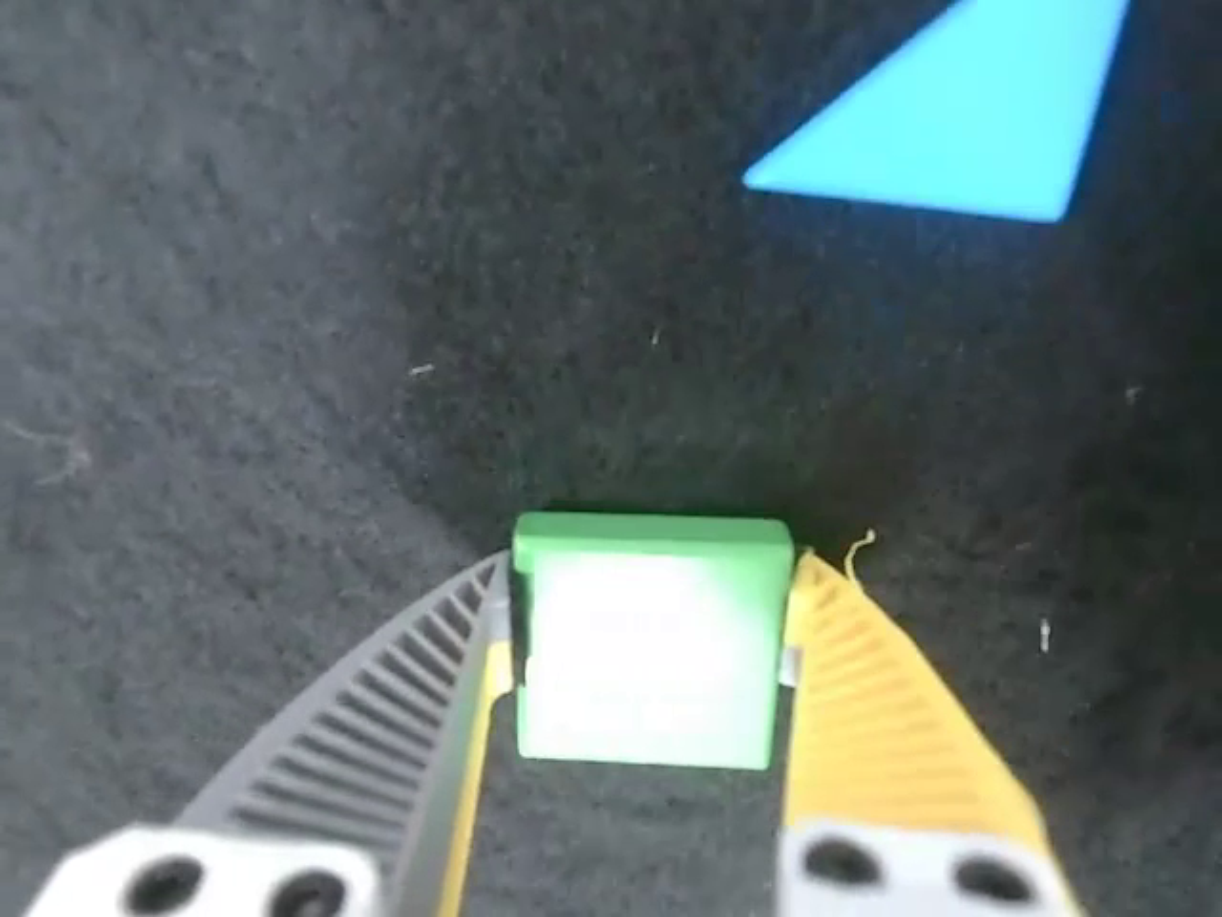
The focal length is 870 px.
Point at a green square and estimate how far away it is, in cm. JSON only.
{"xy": [655, 612], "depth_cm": 11.1}
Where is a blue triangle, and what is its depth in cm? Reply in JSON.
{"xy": [974, 119], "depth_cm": 9.3}
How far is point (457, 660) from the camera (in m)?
0.10
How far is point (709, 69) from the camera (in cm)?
9.4
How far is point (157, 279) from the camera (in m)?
0.11
